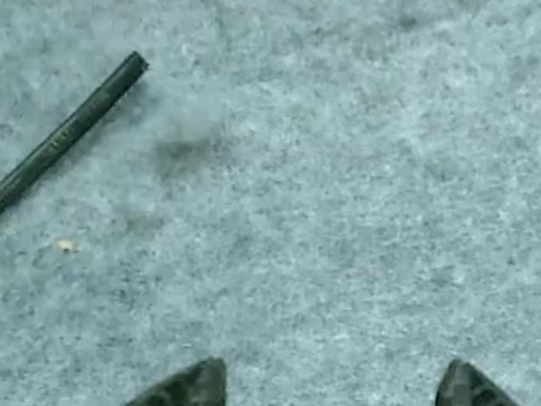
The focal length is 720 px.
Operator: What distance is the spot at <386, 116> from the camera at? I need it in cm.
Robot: 18.2 centimetres
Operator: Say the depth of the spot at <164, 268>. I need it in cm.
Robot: 17.3 centimetres
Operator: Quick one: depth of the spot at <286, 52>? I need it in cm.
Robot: 18.4 centimetres
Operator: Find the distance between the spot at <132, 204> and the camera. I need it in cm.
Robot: 17.6 centimetres
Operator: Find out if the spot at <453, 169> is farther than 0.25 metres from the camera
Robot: No
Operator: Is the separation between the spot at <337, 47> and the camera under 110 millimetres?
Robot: No
